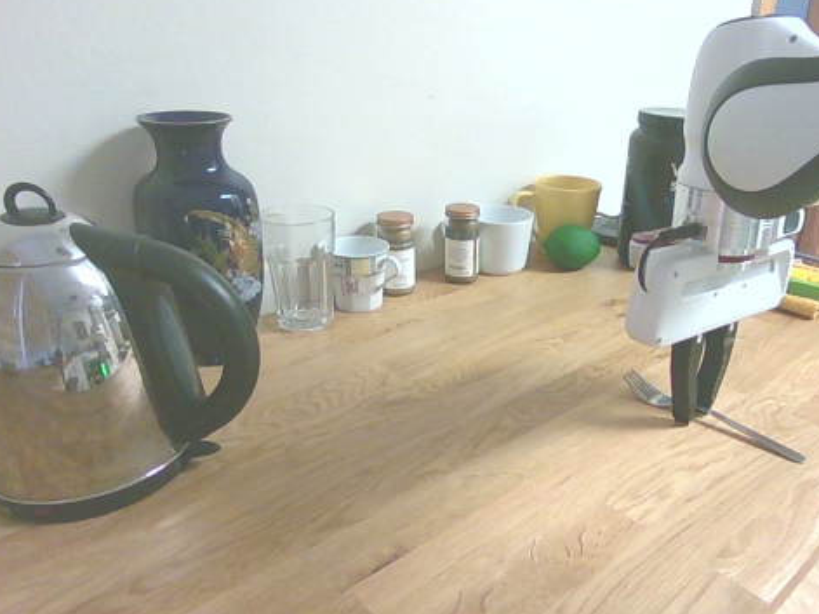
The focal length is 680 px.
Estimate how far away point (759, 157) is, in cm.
42.1
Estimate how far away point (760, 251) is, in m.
0.608
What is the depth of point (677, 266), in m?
0.544
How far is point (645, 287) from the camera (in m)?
0.553
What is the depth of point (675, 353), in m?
0.623
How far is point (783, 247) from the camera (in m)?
0.633
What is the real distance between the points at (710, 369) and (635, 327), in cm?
13.6
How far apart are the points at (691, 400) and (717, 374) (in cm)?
4.2
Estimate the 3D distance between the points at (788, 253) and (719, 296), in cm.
10.0
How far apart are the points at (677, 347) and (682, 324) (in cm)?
4.9
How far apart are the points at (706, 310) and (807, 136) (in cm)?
21.3
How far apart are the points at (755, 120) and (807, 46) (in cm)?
13.0
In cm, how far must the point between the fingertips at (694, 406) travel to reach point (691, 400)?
3.1
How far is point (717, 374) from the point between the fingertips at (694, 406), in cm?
3.8
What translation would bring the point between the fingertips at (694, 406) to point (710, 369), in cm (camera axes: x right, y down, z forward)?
1.4, -3.6, -0.4
